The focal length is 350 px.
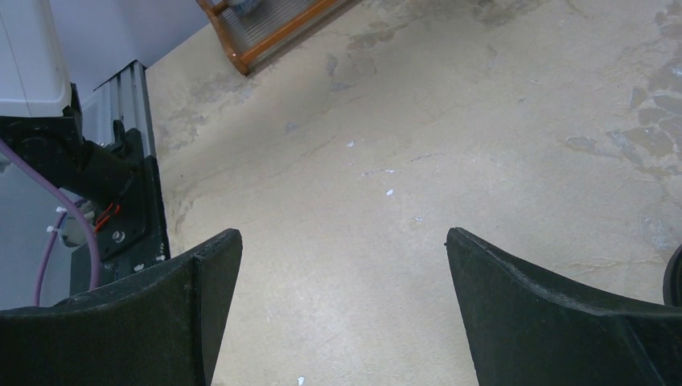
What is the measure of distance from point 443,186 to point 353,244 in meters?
0.089

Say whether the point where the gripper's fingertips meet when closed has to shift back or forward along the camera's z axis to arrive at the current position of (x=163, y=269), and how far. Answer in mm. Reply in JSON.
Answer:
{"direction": "back", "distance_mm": 53}

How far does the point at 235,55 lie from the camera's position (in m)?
0.441

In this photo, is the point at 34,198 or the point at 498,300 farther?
the point at 34,198

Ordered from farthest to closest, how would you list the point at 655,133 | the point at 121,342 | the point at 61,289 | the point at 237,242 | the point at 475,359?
the point at 61,289, the point at 655,133, the point at 237,242, the point at 475,359, the point at 121,342

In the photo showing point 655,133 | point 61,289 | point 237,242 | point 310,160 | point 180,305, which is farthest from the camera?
point 61,289

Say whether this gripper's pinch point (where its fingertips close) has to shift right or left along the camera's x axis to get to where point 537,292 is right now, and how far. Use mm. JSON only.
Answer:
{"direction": "right", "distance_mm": 45}

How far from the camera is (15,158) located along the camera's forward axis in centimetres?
33.3

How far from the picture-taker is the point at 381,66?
38.0 centimetres

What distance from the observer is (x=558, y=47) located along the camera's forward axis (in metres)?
0.307

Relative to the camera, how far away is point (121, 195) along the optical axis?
0.423m

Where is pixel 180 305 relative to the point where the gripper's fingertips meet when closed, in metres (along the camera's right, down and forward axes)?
(-0.044, 0.014, -0.055)

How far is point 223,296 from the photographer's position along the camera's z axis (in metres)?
0.128

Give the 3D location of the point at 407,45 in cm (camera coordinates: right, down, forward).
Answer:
(6.5, -16.8, 38.0)

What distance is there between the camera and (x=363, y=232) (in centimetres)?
29.8

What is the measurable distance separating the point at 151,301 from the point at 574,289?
100mm

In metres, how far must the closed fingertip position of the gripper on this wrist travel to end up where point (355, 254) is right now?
0.145

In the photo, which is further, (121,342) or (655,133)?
(655,133)

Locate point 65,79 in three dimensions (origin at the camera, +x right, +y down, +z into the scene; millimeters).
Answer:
(-273, -116, 333)

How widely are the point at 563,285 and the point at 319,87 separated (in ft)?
1.194

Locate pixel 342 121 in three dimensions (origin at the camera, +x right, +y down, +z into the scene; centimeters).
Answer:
(-0.6, -8.1, 36.5)

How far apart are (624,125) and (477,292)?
0.229m

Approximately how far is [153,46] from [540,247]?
2.206ft

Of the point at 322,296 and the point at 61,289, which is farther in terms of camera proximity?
the point at 61,289

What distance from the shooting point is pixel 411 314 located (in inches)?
9.96

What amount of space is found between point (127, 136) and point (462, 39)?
456 millimetres

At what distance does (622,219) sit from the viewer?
229 millimetres
